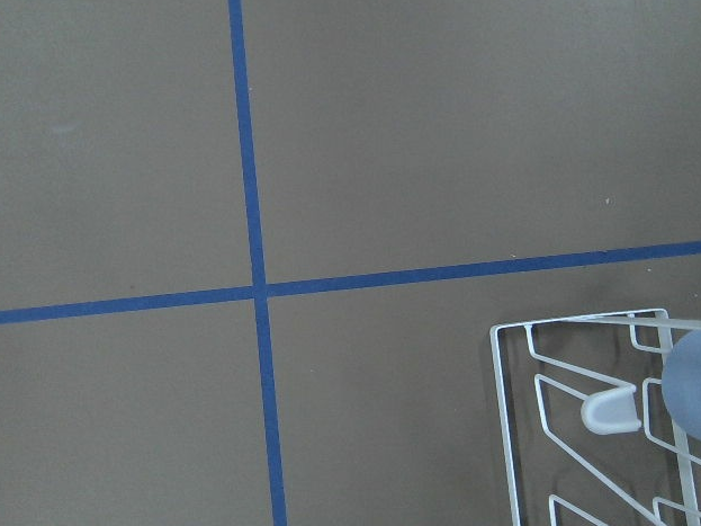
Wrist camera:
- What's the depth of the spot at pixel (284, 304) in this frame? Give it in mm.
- 402 mm
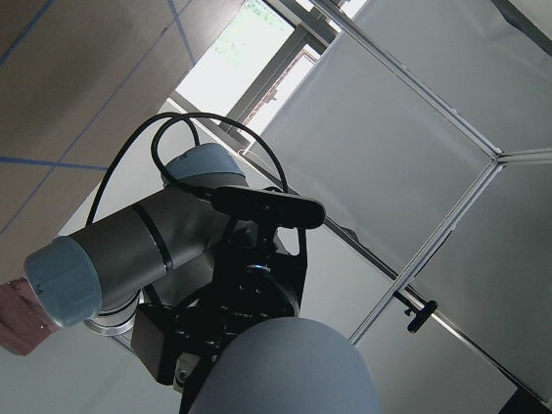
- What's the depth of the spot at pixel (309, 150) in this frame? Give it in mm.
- 2598 mm
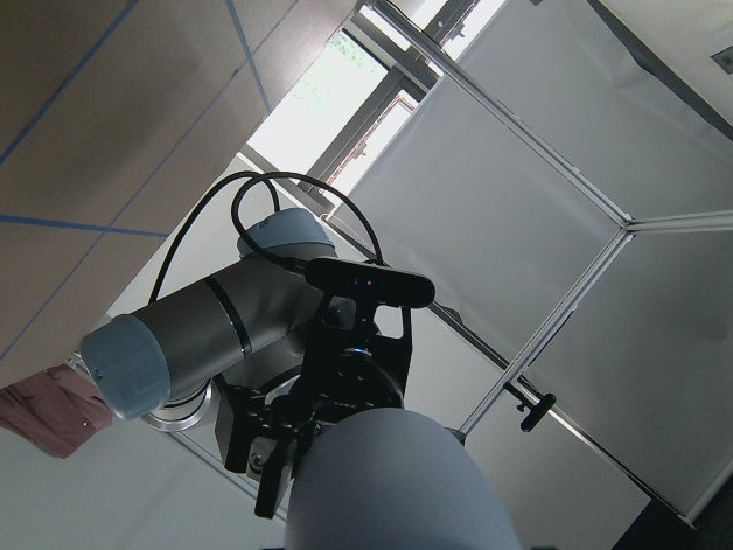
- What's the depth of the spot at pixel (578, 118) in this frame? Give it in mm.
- 2727 mm
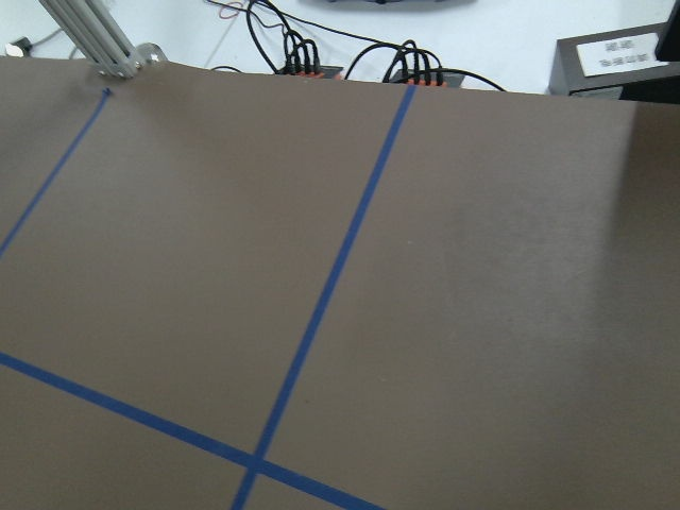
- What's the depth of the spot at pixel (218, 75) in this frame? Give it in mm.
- 600 mm
